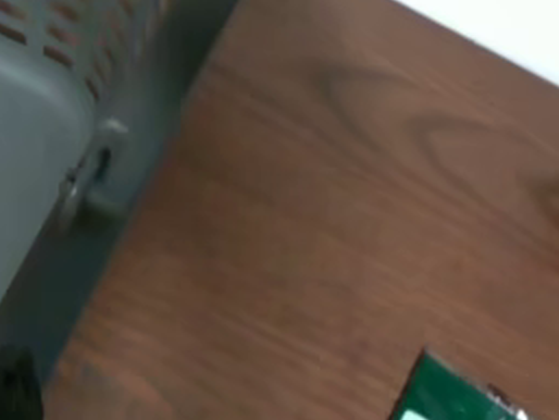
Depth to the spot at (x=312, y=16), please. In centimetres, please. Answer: 54.0 cm.
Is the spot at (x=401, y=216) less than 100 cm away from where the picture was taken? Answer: Yes.
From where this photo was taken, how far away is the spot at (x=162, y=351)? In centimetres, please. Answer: 44.0 cm.
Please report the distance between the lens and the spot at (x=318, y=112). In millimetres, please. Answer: 517 mm.
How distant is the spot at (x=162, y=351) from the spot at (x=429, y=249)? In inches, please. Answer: 7.9 in.
